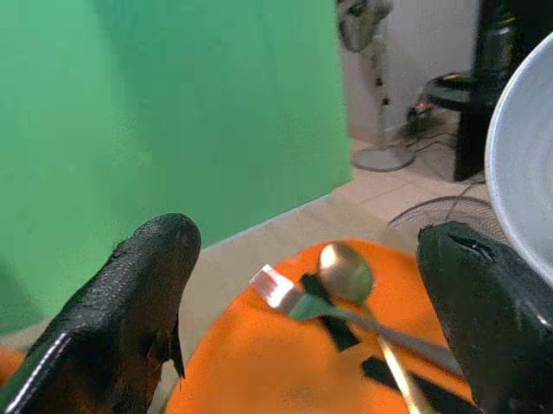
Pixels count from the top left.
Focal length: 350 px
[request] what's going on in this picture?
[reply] two black gripper fingers are over a round orange surface with some cutlery on it, with a green panel and a standing fan in the background.
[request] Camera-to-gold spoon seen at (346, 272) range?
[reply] 0.295 m
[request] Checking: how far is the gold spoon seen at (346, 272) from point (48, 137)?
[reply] 0.270 m
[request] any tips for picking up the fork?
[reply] grip it by the handle and keep clear of the tines.
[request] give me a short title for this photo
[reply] cutlery between black gripper fingers
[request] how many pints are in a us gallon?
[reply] 8 pints
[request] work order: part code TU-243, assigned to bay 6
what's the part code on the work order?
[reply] the part code is TU-243.
